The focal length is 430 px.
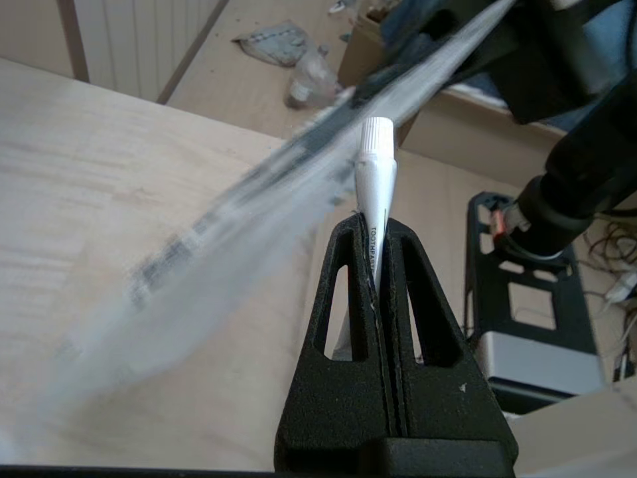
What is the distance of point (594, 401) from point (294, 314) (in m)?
0.212

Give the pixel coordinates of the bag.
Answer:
(228, 265)

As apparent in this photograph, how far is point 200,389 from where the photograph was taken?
218mm

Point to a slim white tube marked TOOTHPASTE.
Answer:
(375, 192)

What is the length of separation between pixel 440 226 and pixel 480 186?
286 mm

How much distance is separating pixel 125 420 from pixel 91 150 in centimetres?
17.4

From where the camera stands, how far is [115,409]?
204mm

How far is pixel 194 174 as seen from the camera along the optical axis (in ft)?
0.965

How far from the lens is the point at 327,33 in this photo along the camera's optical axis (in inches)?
71.31

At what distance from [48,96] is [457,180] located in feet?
4.580

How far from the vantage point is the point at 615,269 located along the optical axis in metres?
1.452

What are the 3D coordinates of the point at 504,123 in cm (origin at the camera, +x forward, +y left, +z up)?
(134.0, -58.7, 36.3)

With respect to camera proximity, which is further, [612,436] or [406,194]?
[406,194]

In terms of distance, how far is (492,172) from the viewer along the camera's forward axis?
1.521 metres

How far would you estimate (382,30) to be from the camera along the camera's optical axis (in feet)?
4.077

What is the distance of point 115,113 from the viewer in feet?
1.008

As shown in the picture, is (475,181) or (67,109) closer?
(67,109)

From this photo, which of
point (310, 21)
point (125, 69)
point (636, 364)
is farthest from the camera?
point (310, 21)

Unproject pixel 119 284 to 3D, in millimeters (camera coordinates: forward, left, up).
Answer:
(239, 109, -25)
